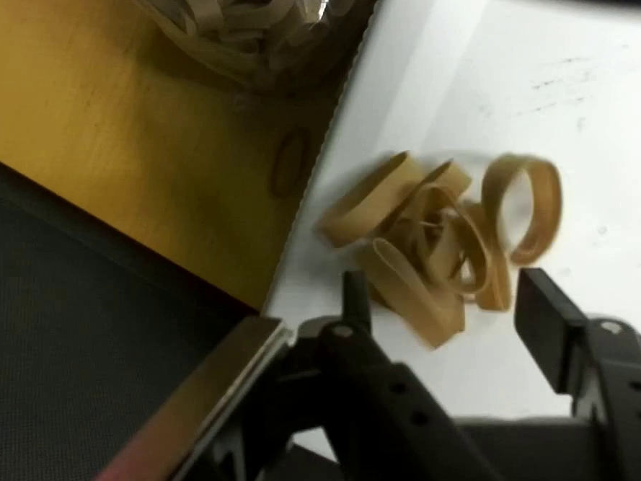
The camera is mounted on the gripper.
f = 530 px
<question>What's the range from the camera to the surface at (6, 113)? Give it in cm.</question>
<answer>46.7 centimeters.</answer>
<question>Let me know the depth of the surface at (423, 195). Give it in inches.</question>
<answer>8.5 inches.</answer>
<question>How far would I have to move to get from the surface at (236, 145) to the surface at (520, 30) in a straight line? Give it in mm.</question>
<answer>255 millimeters.</answer>
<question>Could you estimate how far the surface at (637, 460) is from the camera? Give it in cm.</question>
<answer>7.2 centimeters.</answer>
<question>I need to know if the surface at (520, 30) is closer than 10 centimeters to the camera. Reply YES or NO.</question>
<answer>NO.</answer>
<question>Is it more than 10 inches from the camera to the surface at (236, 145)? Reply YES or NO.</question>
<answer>YES.</answer>
